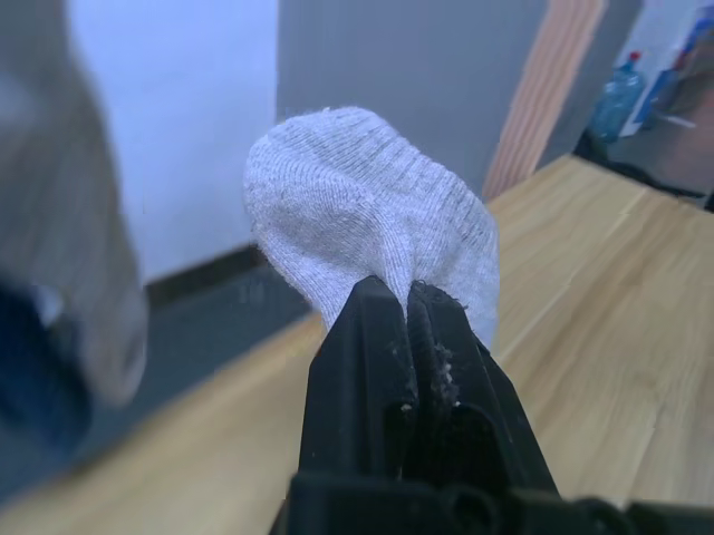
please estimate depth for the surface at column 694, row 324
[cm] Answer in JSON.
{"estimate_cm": 29.9}
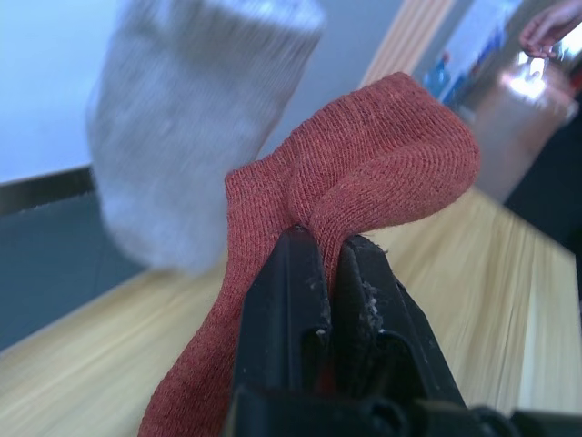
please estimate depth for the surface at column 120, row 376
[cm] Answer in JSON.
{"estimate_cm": 18.3}
